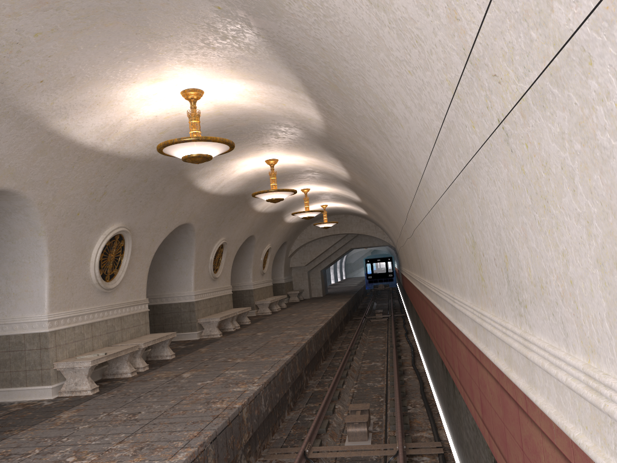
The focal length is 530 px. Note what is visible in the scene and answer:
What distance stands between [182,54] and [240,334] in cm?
943

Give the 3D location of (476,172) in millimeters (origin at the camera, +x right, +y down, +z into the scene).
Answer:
(743, -263, 2366)

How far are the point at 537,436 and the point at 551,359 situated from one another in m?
0.60

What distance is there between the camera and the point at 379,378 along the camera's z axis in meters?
12.5

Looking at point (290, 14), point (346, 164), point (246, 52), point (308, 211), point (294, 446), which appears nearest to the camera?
point (290, 14)

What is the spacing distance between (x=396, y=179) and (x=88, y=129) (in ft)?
13.2

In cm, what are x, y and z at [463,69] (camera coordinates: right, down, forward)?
(51, -53, 176)

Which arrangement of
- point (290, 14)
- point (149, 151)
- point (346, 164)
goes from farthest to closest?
point (346, 164)
point (149, 151)
point (290, 14)

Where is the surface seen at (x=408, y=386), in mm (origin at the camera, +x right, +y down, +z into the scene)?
(2059, 3172, 10968)

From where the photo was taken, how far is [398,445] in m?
6.91

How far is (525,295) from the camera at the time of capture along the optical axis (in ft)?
6.73

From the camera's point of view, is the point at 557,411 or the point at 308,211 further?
the point at 308,211

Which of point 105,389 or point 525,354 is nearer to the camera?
point 525,354

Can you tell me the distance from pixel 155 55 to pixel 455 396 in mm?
5224

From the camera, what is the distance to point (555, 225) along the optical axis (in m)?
1.52

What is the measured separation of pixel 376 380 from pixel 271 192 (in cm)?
496

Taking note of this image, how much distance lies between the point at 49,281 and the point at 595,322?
804 centimetres

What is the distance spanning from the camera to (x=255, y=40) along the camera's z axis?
4.97m

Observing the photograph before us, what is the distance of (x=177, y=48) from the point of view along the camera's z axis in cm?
565

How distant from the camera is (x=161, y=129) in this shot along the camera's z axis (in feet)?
26.6

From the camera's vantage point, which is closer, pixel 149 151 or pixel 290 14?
pixel 290 14

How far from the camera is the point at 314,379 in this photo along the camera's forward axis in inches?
490

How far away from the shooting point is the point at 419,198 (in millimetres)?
5210
